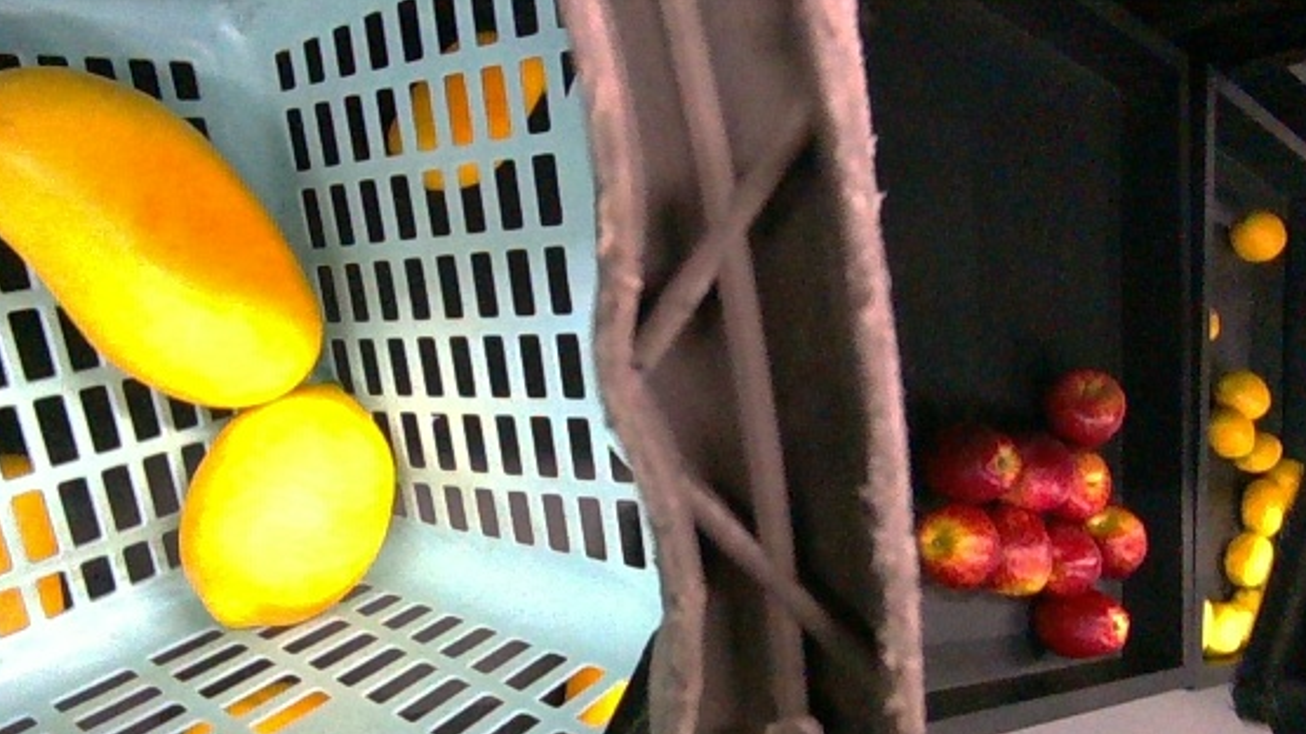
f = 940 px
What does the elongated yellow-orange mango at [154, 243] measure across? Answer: approx. 5.7 centimeters
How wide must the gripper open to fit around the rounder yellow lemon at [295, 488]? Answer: approx. 6.8 centimeters
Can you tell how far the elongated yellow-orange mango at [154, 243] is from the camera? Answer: approx. 23.2 centimeters
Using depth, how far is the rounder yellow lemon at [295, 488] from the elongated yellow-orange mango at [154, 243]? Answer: approx. 8.2 centimeters
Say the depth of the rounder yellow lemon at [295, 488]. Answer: approx. 28.2 centimeters
